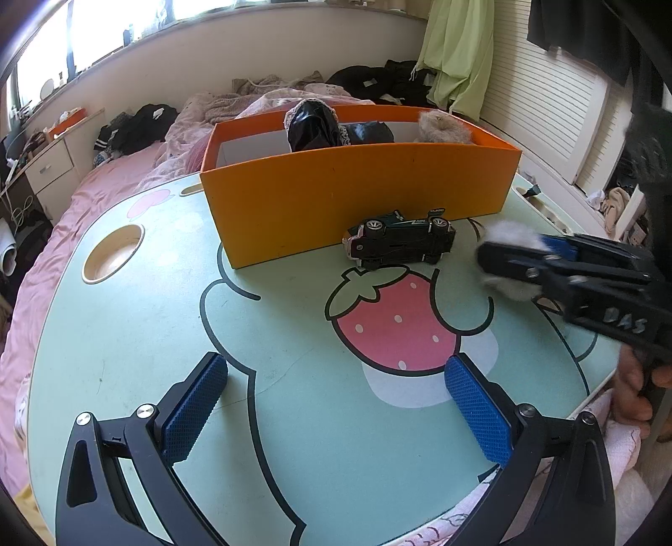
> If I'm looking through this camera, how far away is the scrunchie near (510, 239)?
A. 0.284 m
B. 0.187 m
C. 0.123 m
C. 0.123 m
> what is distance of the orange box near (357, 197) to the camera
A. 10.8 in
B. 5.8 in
B. 5.8 in
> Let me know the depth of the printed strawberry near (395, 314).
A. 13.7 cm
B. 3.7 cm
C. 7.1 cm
A. 13.7 cm
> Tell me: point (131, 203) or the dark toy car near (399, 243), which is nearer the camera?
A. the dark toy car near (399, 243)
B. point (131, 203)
A. the dark toy car near (399, 243)
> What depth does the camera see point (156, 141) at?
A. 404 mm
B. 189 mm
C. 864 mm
C. 864 mm
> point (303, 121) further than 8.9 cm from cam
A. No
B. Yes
B. Yes
